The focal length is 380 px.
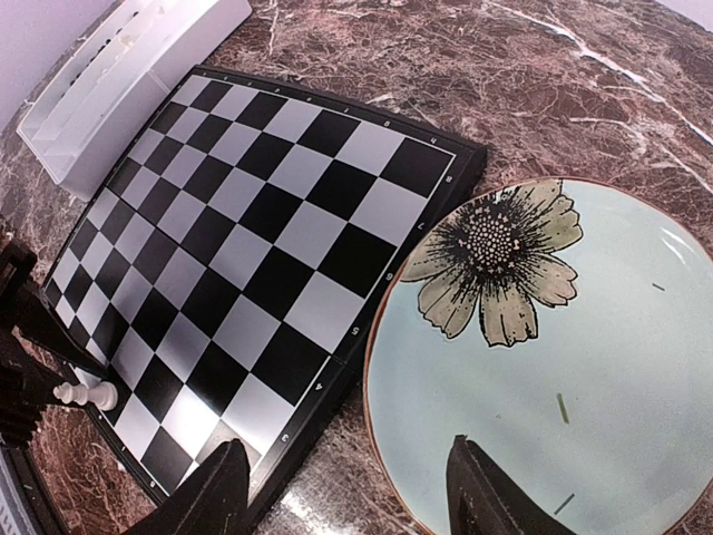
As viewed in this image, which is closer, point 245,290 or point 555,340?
point 555,340

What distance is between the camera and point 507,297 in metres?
0.177

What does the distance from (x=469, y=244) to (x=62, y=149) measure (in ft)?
1.345

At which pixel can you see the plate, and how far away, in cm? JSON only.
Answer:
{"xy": [557, 368], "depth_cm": 16.0}

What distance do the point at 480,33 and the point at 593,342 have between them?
241mm

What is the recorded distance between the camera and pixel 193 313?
21.4cm

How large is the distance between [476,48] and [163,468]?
0.358m

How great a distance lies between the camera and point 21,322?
5.93 inches

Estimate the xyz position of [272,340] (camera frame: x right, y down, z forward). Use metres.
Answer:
(-0.039, 0.038, 0.195)

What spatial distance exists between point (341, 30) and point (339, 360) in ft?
0.906

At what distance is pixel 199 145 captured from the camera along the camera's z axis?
0.262 metres

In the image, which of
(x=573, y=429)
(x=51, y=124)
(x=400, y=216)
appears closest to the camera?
(x=573, y=429)

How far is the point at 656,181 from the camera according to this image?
7.05 inches

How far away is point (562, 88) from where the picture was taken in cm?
21.7

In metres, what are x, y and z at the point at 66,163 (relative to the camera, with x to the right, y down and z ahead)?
(-0.307, -0.115, 0.330)

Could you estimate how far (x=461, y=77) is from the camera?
24.0 cm

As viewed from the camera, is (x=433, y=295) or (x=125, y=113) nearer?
(x=433, y=295)

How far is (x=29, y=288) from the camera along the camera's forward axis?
6.28 inches
